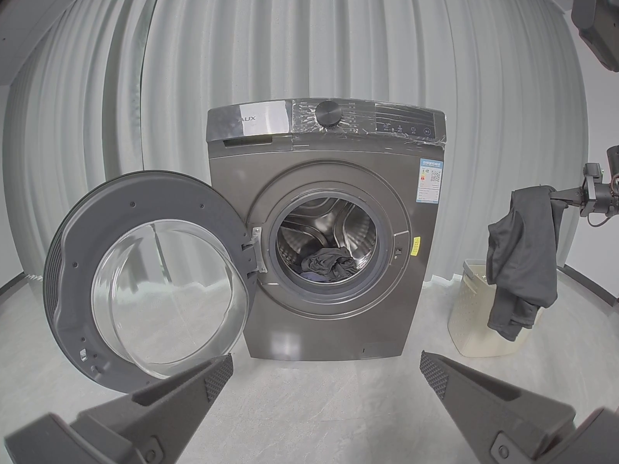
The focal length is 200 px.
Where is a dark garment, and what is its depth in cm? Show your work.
Pixel: (334, 263)
Edges: (301, 265), (355, 264)
Span in pixels = √((355 - 301)² + (265 - 264)²) = 54 px
Real span ≈ 19.6 cm
Distance from the camera = focal length × real span / span in pixels = 200 × 19.6 / 54 = 72.6 cm
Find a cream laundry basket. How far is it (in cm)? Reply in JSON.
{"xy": [470, 333], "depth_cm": 65.7}
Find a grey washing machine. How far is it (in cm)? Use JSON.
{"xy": [341, 195], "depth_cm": 48.1}
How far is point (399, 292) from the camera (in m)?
0.60
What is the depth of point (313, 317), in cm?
62.9
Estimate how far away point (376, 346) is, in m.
0.69
